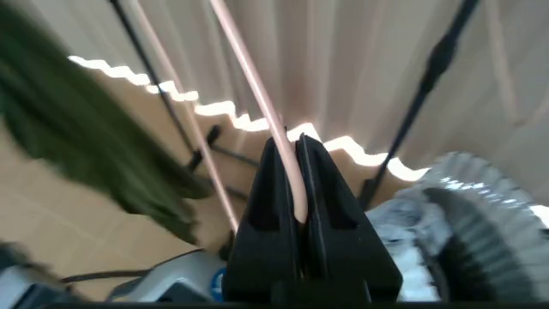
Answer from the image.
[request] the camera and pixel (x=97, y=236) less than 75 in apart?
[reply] Yes.
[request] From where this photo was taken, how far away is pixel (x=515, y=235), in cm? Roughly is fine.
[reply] 62
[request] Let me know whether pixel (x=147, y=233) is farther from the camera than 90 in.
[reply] No.
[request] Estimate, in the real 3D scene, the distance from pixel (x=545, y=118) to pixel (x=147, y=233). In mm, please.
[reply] 1422
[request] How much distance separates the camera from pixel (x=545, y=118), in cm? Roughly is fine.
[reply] 82
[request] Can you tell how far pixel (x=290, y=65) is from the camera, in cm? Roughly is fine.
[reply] 93
